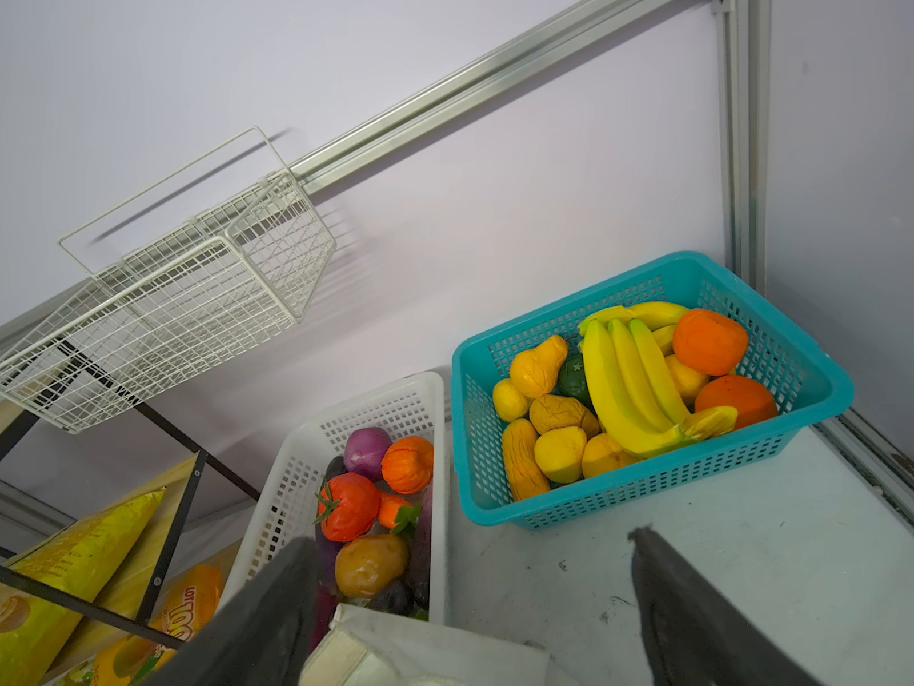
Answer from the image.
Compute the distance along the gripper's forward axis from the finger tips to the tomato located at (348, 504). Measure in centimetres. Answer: Counting only the direction the gripper points, the tomato located at (348, 504) is ahead of the jaw tips by 26.2 centimetres.
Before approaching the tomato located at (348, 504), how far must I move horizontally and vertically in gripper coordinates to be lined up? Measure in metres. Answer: To line the gripper up with the tomato located at (348, 504) in its own frame, it should move 0.139 metres left and 0.290 metres down.
